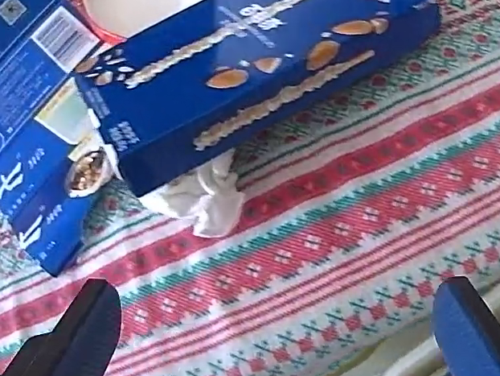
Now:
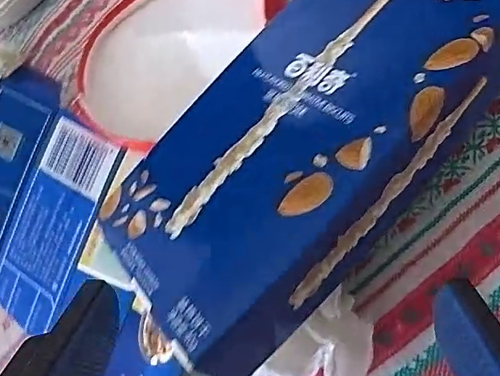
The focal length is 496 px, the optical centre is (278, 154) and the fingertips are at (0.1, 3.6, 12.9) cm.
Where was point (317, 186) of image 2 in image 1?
[236, 76]
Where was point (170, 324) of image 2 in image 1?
[109, 134]
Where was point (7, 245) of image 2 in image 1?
out of view
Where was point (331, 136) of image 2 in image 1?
[256, 52]
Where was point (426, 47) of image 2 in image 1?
[338, 19]
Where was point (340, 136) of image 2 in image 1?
[262, 53]
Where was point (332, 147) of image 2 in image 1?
[254, 58]
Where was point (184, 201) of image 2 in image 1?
[143, 69]
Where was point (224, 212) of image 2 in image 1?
[170, 78]
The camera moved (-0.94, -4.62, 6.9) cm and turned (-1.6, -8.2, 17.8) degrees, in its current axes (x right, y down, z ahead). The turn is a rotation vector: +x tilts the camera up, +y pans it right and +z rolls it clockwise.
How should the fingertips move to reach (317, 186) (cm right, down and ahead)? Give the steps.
Match in image 1: (236, 76)
Lens distortion: small
Without the rotation = (236, 76) rotated by (1.6, 8.2, -17.8) degrees = (282, 68)
Parallax in y = 68 − 186 = -118 px
Pixels from centre = 68 − 154 = -86 px
Depth = (focal length × move down − pixels from centre × move ahead) / parallax = (496 × (-4.62) − (-86) × 6.9) / (-118) = (-2291.52 − (-593.4)) / (-118) = -1698.12 / (-118) = 14.4 cm
Right of the camera = (x − centre x) × depth / focal length = (317 − 278) × 14.4 / 496 = 1.1 cm
Down from the camera = (y − centre y) × depth / focal length = (186 − 154) × 14.4 / 496 = 0.9 cm
From the fingertips = (right, down, depth) − fingertips = (1.1, 0.9, 14.4) − (0.1, 3.6, 12.9) = (1.0, -2.7, 1.5) cm
Would closing now pinch that exact spot? no
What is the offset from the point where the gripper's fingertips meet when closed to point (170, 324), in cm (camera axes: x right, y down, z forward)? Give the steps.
Match in image 1: (109, 134)
Lens distortion: large, but it mostly cancels out here
Without the rotation = (109, 134) rotated by (1.6, 8.2, -17.8) degrees = (184, 161)
Parallax in y = 161 − 324 = -163 px
Pixels from centre = 161 − 154 = 7 px
Depth = (focal length × move down − pixels from centre × move ahead) / parallax = (496 × (-4.62) − 7 × 6.9) / (-163) = (-2291.52 − 48.3) / (-163) = -2339.82 / (-163) = 14.4 cm
Right of the camera ≈ -3.3 cm
Down from the camera ≈ 5.2 cm
From the fingertips = (right, down, depth) − fingertips = (-3.3, 5.2, 14.4) − (0.1, 3.6, 12.9) = (-3.4, 1.6, 1.5) cm
Would closing now pinch that exact spot? no
